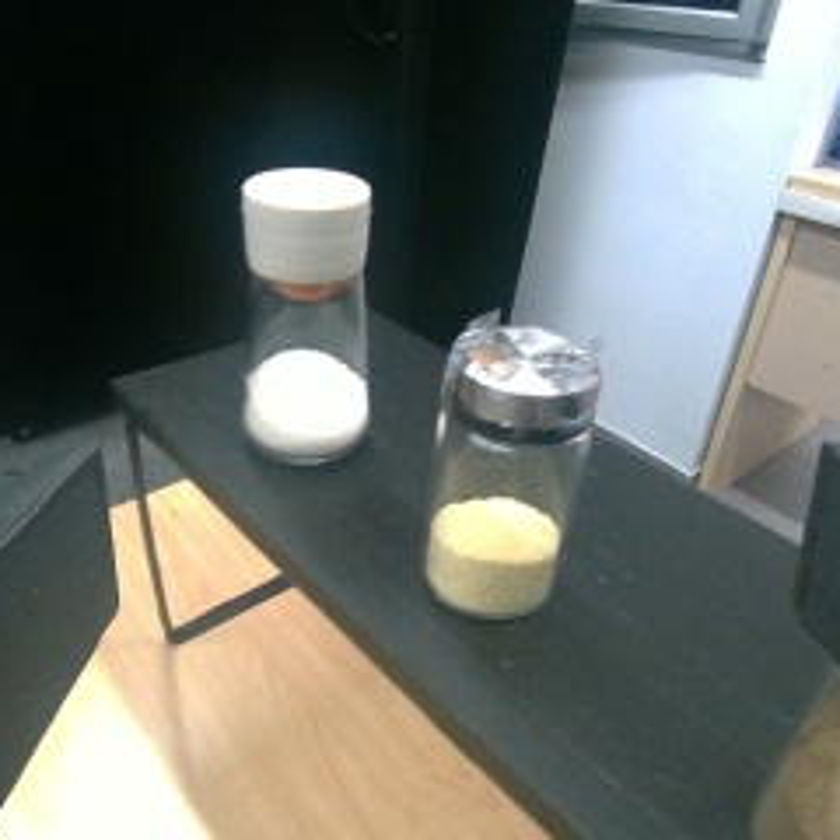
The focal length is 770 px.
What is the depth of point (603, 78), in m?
1.61
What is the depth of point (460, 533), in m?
0.29
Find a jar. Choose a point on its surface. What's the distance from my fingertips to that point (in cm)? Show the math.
Where the fingertips would meet: pixel (447, 466), depth ≈ 11.2 cm
Jar: pixel (309, 204), depth ≈ 31.5 cm
Ahead = object depth − fingertip depth = 31.5 − 11.2 = 20.3 cm
Right of the fingertips ≈ -4.1 cm
Down from the fingertips ≈ -9.6 cm
Straight-line distance = √(ahead² + right² + down²) = √(20.3² + (-4.1)² + (-9.6)²) = 22.8 cm
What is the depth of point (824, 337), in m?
1.45
